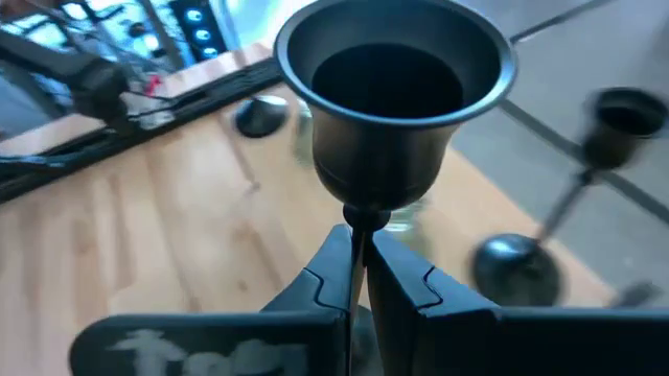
Question: So which is further, the spot at pixel (597, 242) or the spot at pixel (582, 64)?
(1) the spot at pixel (597, 242) (2) the spot at pixel (582, 64)
Answer: 2

Question: Is the spot at pixel (26, 314) set back farther from the camera than the spot at pixel (476, 37)?
(1) Yes (2) No
Answer: 1

Question: In this picture, how far from the camera is the spot at pixel (521, 180)?
(1) 329.2 cm (2) 152.4 cm (3) 70.6 cm
Answer: 2

Question: Tell me whether the spot at pixel (566, 304) is closer to the camera than the spot at pixel (399, 330).
(1) Yes (2) No
Answer: 2

Question: How far is the spot at pixel (399, 330) located from the spot at pixel (521, 180)?
(1) 118.0 cm (2) 167.5 cm
Answer: 2

